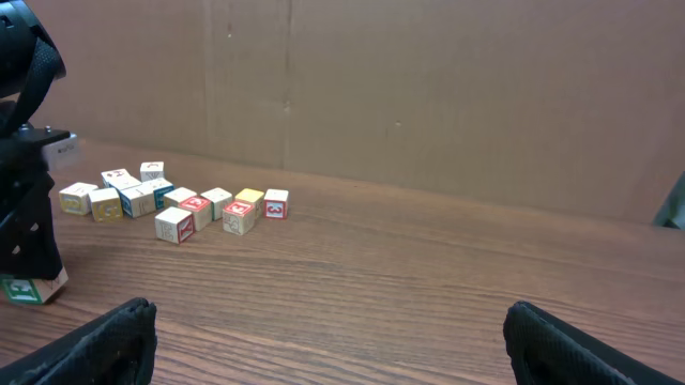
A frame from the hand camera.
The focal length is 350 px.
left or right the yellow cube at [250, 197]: Left.
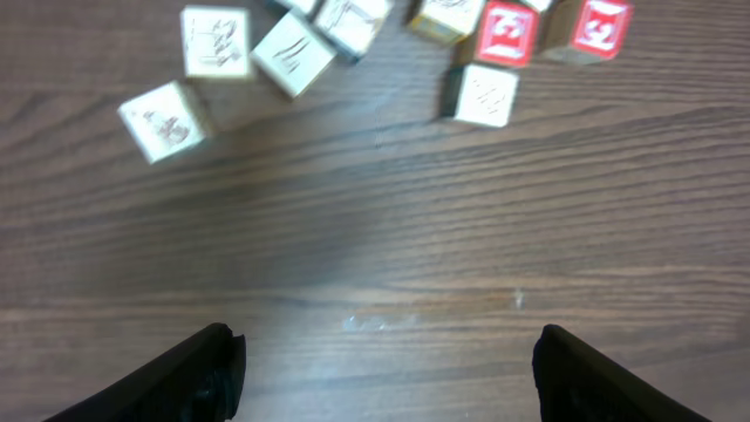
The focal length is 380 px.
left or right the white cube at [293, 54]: Left.
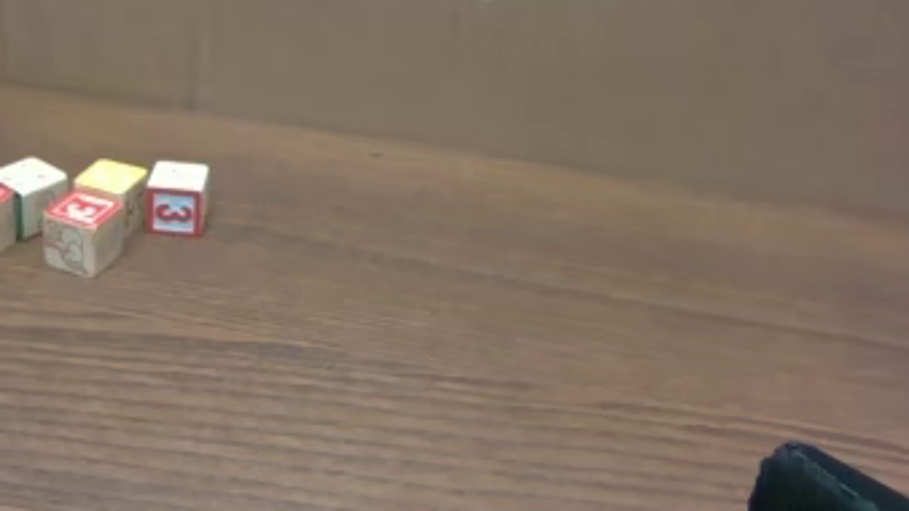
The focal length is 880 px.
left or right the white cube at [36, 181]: Left.
